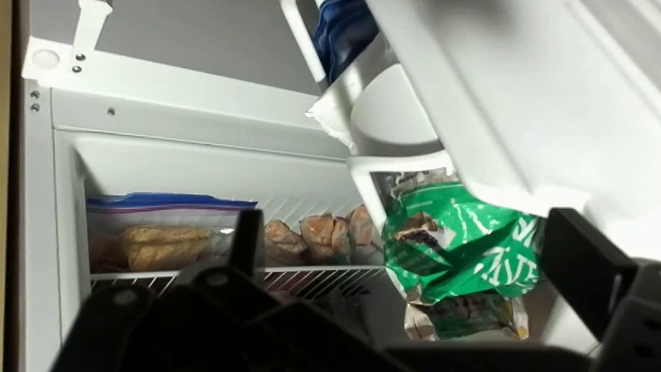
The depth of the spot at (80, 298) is 50.3 centimeters.
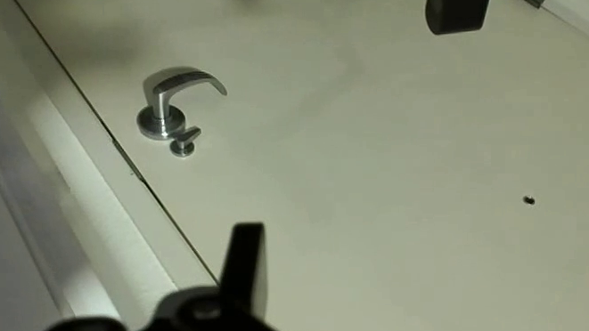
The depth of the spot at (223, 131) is 101.3 centimeters.
